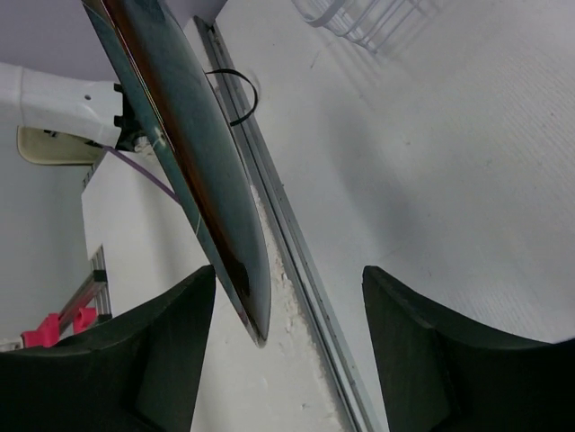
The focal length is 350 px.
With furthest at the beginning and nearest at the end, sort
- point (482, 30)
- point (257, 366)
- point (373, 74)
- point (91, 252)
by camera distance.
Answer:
1. point (91, 252)
2. point (257, 366)
3. point (373, 74)
4. point (482, 30)

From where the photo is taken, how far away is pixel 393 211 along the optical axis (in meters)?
0.355

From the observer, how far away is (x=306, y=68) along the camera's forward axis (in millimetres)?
458

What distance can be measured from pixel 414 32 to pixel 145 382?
0.396 metres

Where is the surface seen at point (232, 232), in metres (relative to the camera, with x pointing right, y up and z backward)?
(-0.021, -0.005, -0.126)

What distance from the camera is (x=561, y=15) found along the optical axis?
27.7 cm

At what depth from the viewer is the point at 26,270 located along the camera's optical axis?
5.507 ft

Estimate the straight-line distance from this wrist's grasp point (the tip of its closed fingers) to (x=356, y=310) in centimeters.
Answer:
24.4

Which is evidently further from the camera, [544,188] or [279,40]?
[279,40]

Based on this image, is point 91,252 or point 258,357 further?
point 91,252

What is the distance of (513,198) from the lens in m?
0.285

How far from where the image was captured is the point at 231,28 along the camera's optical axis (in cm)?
58.4

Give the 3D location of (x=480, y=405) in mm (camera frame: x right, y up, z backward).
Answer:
(32, -32, -60)

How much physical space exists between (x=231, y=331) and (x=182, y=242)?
18.9cm

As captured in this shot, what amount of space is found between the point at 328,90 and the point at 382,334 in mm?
369

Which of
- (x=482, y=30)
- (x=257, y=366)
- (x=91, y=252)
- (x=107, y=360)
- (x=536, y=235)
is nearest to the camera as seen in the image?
(x=107, y=360)

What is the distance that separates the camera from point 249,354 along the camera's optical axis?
0.463 metres

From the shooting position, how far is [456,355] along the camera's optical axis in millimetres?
65

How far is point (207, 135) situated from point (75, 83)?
371 millimetres

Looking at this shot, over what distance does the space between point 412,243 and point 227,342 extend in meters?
0.300

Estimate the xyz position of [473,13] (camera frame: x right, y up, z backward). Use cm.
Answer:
(16.8, 18.9, -32.3)

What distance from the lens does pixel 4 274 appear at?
5.330 ft

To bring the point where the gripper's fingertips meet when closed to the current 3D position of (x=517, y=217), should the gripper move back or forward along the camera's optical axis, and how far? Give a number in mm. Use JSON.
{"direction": "forward", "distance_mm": 133}

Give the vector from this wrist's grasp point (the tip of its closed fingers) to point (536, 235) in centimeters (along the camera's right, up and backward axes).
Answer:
(19.2, 1.0, -12.3)

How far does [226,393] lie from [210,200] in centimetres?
45.1

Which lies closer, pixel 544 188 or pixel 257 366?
pixel 544 188

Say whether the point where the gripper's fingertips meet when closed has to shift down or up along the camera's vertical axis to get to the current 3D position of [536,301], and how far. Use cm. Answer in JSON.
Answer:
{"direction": "down", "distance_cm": 4.0}
